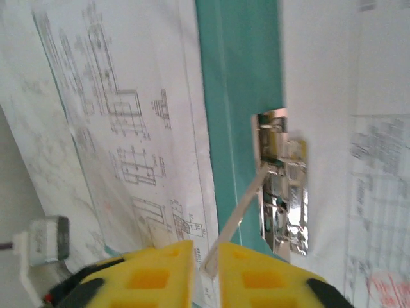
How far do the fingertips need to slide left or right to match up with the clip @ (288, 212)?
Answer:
It's 5.0 centimeters right.
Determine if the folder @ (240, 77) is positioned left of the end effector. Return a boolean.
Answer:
false
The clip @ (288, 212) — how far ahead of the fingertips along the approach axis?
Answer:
About 5.7 centimeters, forward only.
